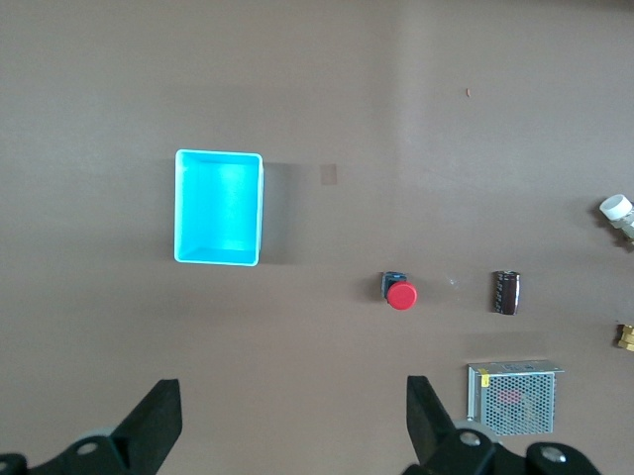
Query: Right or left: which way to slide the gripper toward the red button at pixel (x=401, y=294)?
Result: Right
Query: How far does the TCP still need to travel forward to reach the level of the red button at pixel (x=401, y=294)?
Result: 13.2 inches
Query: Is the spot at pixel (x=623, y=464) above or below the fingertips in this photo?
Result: Below
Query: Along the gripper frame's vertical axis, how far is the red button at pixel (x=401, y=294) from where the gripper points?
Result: Down 1.4 inches
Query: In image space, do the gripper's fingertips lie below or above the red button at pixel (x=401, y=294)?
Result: Below
